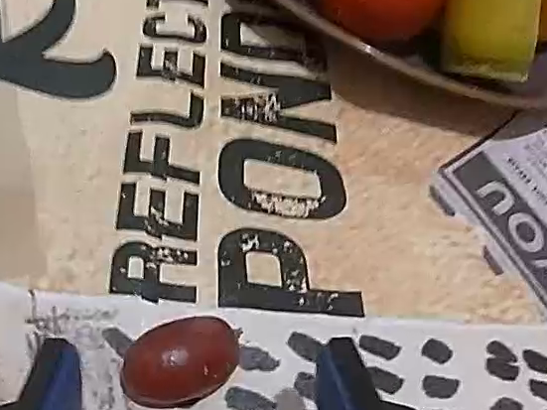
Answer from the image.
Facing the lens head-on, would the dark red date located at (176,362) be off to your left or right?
right
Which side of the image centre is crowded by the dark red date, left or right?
left
